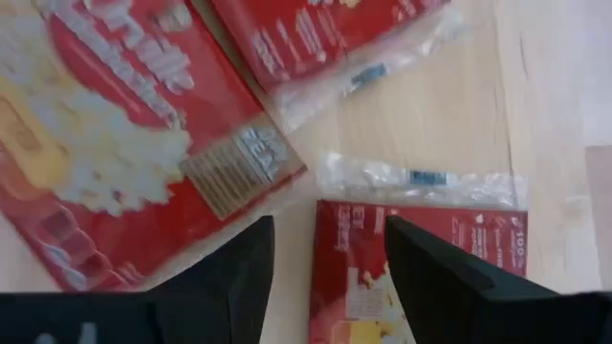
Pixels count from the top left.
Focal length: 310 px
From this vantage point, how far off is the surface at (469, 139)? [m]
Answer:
Roughly 0.155 metres
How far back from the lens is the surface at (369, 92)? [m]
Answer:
Roughly 0.147 metres
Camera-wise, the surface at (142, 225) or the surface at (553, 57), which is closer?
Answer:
The surface at (142, 225)
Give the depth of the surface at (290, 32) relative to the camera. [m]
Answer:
Roughly 0.129 metres
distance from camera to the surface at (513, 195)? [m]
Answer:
Roughly 0.158 metres
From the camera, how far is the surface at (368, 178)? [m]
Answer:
Roughly 0.144 metres
